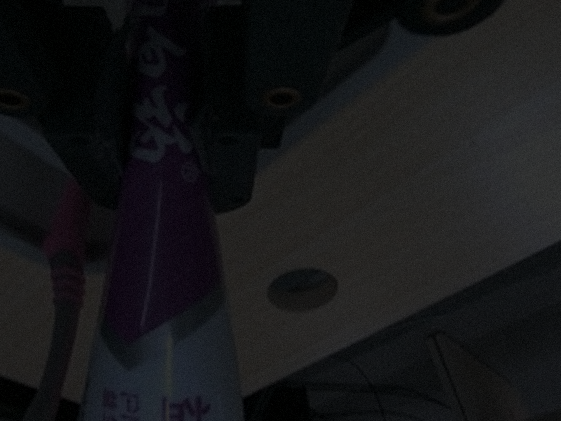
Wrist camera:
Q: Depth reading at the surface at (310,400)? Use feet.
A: About 6.1ft from the camera.
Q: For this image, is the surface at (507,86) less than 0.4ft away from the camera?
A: no
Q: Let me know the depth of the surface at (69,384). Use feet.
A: That's 1.3ft.
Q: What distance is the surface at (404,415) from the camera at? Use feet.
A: Close to 6.5ft.
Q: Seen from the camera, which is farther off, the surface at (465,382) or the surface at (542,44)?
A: Looks like the surface at (465,382).
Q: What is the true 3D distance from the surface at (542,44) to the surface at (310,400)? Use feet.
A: Looks like 5.9ft.
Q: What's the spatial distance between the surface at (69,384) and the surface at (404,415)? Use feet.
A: 6.1ft or so.
